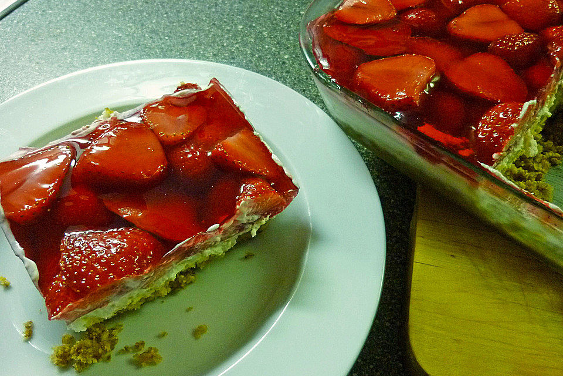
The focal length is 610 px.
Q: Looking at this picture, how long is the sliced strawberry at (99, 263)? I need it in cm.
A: about 4.0 centimeters
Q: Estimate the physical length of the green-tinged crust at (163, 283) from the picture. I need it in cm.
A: about 8.3 centimeters
